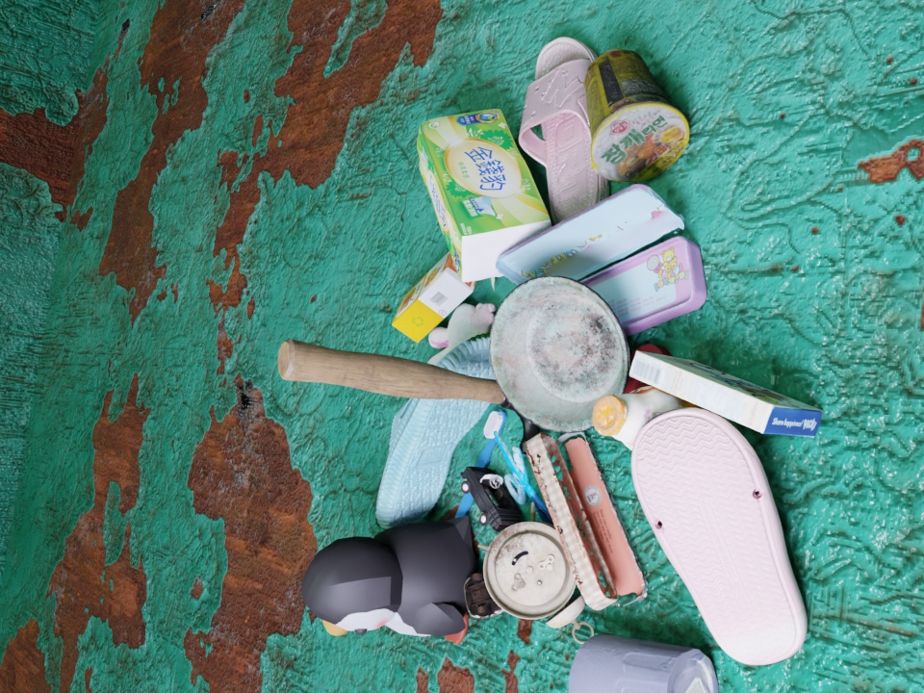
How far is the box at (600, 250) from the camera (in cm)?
89.3
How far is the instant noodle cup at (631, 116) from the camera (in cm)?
88.4
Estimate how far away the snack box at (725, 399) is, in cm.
75.5
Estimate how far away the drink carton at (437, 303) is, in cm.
108.0
